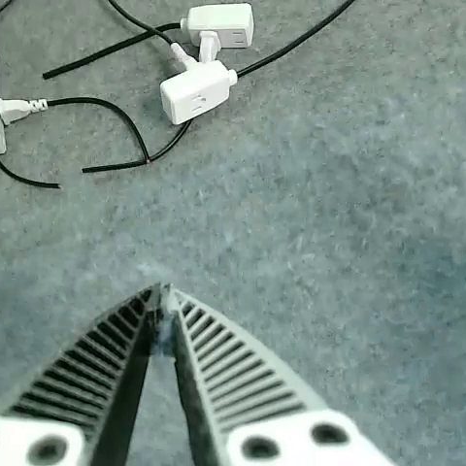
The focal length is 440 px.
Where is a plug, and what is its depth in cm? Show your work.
Position in the image: (198, 89)
Endpoints: (163, 107), (234, 71)
Apparent size = √((234 - 163)² + (107 - 71)²) = 80 px
Real size ≈ 5.6 cm
Depth = focal length × real size / apparent size = 440 × 5.6 / 80 = 30.8 cm
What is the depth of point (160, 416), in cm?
27.3
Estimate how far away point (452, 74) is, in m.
0.304
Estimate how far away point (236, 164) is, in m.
0.317
